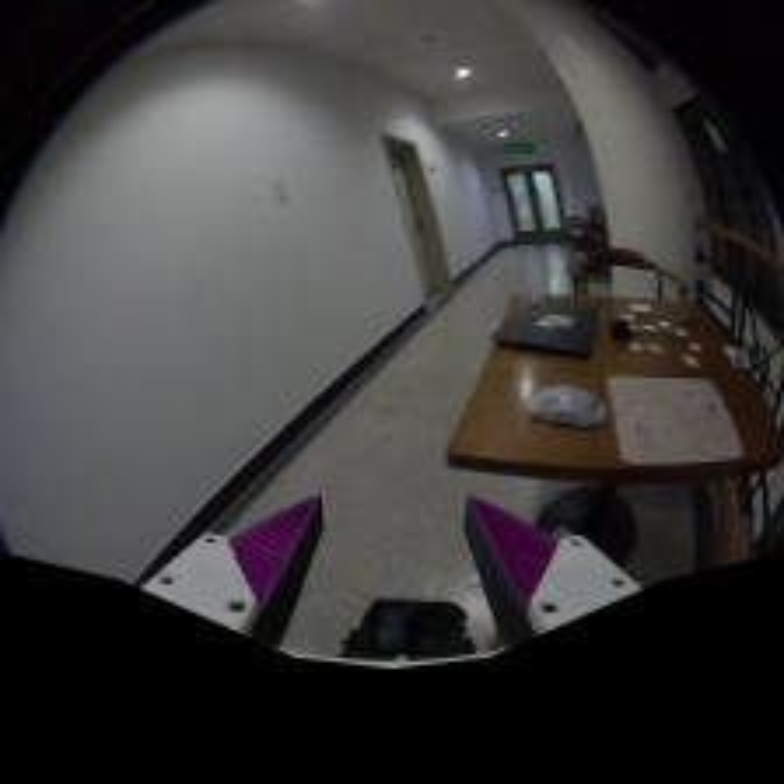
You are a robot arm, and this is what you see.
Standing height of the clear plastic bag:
0.031 meters.
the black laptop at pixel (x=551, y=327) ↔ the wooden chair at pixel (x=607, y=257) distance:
1.018 meters.
